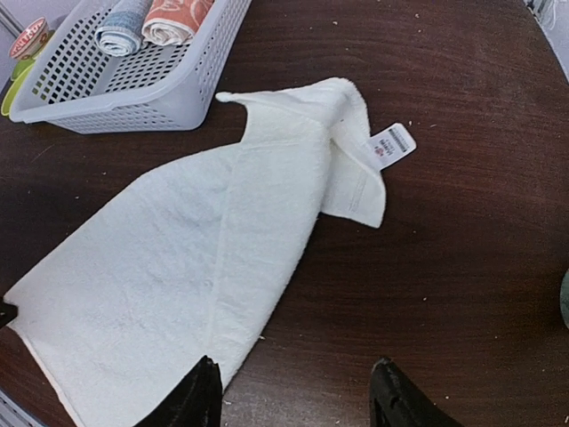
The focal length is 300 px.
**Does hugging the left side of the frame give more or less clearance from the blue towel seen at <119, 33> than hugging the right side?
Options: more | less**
less

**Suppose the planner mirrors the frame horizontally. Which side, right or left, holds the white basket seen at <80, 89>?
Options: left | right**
right

